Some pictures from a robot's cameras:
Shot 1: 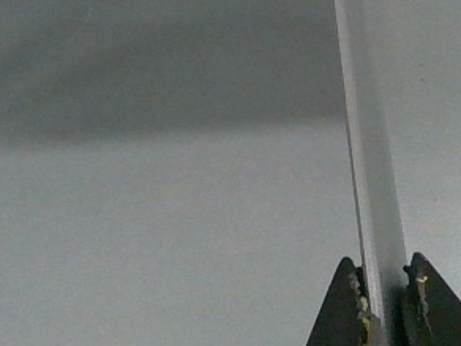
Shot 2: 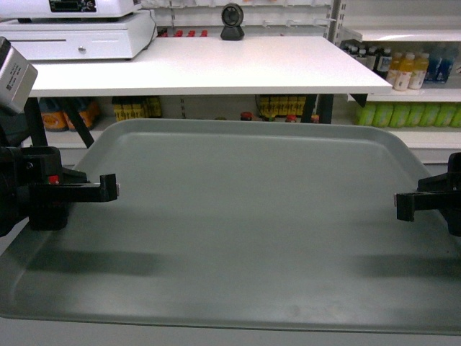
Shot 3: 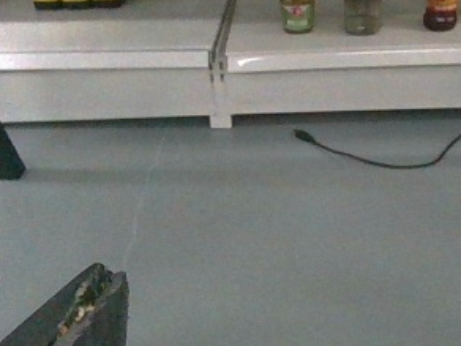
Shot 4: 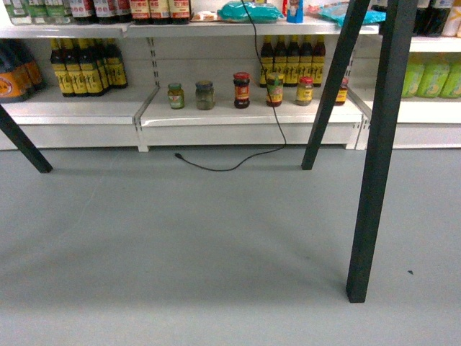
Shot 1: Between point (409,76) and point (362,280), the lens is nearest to point (362,280).
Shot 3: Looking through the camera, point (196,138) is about 48.4 in away.
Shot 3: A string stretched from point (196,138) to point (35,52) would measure 12.7 in.
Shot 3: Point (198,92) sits 47.4 in from the camera.
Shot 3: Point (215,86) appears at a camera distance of 47.0 in.
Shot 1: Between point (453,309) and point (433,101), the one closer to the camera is point (453,309).
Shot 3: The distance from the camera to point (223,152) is 46.6 in.
